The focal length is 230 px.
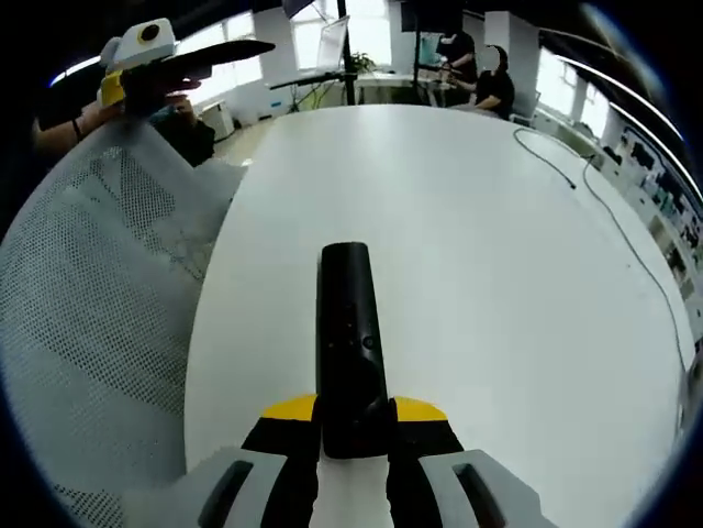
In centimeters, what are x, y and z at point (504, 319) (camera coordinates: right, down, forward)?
(12.1, 2.8, 15.3)

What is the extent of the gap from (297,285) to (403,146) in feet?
1.003

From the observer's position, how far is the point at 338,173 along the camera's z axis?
0.931ft

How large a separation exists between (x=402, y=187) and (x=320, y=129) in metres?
0.294

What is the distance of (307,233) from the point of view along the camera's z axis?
217 mm

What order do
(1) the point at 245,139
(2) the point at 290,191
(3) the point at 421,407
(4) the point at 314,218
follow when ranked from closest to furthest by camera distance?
(3) the point at 421,407, (4) the point at 314,218, (2) the point at 290,191, (1) the point at 245,139

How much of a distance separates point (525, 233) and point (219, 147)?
3.889 metres

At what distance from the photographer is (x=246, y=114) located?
284.8 cm

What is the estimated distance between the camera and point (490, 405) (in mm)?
119

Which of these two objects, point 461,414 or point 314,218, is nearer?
point 461,414

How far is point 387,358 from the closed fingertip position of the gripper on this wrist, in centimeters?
2.3

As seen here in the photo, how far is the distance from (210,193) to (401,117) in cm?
48.1

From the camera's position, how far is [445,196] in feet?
0.804

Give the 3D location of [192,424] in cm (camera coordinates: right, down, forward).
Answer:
(-11.7, 10.3, 11.8)

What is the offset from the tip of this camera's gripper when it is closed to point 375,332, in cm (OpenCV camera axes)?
(0.2, -2.7, 0.7)

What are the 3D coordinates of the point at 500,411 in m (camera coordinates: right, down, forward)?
(0.100, 0.085, 0.115)

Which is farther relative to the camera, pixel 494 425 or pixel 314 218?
pixel 314 218

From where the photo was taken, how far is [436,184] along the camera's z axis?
0.261 meters

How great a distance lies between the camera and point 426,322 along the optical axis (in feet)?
0.519

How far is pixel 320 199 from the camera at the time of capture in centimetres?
24.9

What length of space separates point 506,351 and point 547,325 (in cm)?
5.6

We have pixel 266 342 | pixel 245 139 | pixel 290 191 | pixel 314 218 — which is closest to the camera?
pixel 266 342

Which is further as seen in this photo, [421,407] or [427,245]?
[427,245]

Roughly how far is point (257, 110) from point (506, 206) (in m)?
4.201

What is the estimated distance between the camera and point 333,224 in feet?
0.728

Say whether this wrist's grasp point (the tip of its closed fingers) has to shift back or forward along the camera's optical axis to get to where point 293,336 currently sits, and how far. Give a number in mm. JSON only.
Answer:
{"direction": "forward", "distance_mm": 31}

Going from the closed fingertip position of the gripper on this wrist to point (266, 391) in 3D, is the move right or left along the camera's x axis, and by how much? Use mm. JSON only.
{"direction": "left", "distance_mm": 68}
